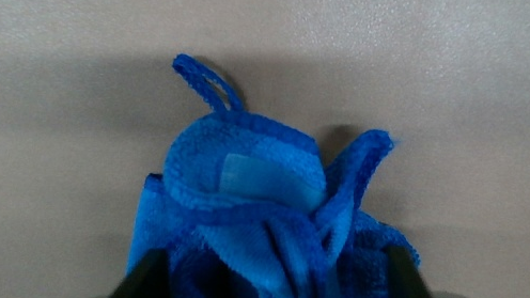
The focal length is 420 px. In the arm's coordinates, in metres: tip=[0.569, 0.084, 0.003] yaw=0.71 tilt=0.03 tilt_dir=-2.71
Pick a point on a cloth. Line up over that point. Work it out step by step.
Cloth: pixel (269, 246)
Where the gripper would land: (277, 258)
Offset right in the picture ≈ 0.002 m
Offset up in the picture ≈ 0.026 m
Picture right, in the arm's axes = (cos(yaw), sin(yaw)) = (cos(0.71), sin(0.71)) = (0.758, 0.652)
Picture up, in the arm's axes = (-sin(yaw), cos(yaw)) = (-0.652, 0.758)
Move = offset right · picture right + offset up · picture up = 0.002 · (0.758, 0.652) + 0.026 · (-0.652, 0.758) = (-0.015, 0.021) m
Target = tip + move = (0.569, 0.084) + (-0.015, 0.021) = (0.554, 0.105) m
Length of the move = √((-0.015)² + 0.021²) = 0.026 m
Lined up before moving (within 0.02 m)? 0.026 ≥ 0.02, so no
